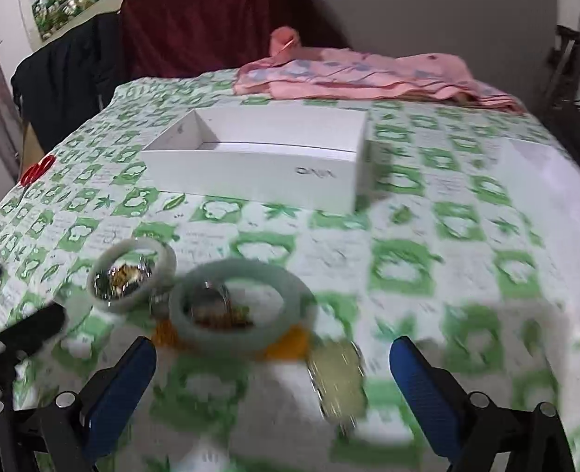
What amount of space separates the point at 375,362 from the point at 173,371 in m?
0.108

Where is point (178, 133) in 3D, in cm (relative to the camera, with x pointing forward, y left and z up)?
(27.1, 11.5, 11.1)

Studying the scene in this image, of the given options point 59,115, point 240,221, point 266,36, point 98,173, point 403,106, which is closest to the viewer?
point 240,221

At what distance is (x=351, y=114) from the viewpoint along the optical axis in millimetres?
242

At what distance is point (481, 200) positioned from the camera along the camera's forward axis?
21.1 centimetres

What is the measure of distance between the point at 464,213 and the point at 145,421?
0.860 feet

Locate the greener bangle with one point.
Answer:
[297,304]

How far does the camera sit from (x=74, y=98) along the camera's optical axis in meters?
0.687

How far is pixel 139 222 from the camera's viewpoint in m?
0.225

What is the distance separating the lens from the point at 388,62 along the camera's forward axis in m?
0.575

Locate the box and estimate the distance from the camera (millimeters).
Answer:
[256,173], 204 millimeters

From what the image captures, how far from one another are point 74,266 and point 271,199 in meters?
0.180

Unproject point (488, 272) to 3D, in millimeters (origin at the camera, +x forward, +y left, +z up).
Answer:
(160, -136, -22)

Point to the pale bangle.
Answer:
(170, 258)

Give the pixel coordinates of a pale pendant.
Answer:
(337, 381)

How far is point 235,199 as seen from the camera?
233mm

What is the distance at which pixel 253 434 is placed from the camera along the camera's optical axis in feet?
0.357

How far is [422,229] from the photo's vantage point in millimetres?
192

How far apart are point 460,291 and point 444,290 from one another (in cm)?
1.2

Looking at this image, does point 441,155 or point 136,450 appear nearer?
point 136,450

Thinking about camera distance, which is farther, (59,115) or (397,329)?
(59,115)
